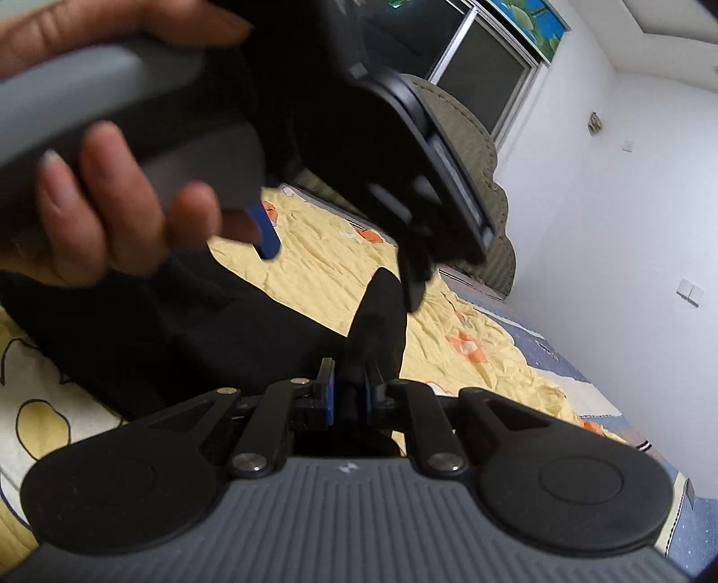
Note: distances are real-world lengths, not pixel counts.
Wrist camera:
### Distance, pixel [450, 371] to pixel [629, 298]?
Approximately 1.786 m.

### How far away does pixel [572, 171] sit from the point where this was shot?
Approximately 1.947 m.

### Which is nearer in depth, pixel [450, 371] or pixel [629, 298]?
Pixel [450, 371].

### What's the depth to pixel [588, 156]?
Approximately 1.895 m.

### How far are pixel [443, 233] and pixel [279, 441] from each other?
Approximately 0.111 m.

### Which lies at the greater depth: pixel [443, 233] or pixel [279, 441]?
Pixel [443, 233].

